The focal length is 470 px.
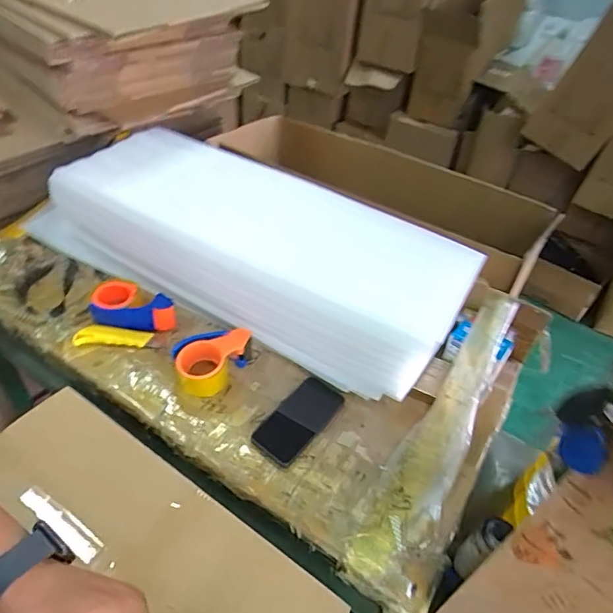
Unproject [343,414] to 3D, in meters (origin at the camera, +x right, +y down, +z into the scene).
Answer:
(0.061, 0.179, 0.787)

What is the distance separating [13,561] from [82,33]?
2.903 ft

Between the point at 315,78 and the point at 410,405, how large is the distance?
6.530 feet

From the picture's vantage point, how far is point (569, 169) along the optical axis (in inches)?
76.74

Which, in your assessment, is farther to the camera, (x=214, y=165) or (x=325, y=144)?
(x=325, y=144)

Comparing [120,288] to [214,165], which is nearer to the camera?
[120,288]

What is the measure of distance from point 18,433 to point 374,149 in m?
0.982

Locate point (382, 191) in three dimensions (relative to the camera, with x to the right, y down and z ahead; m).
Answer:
(0.212, -0.320, 1.318)

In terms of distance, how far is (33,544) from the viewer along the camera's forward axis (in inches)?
14.30

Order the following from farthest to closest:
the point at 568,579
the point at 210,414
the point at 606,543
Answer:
the point at 210,414, the point at 568,579, the point at 606,543

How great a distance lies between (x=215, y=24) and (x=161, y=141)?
32.8 cm

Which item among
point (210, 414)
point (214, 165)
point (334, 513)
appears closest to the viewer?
point (334, 513)

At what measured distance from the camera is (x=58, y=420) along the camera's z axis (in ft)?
2.337

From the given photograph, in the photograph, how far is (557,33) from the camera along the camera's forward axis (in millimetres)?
2141

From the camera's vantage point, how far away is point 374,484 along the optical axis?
2.290ft

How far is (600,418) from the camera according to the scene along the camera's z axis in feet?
1.033

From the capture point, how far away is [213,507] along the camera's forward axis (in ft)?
2.224

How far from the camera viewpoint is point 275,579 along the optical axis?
617 mm

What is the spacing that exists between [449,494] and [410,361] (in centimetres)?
19.9

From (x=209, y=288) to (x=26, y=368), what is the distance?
1.606ft

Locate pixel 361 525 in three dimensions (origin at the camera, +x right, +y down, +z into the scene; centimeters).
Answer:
(7.7, 30.4, 65.8)

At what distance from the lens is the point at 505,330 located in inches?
32.22

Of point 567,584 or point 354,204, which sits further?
point 354,204
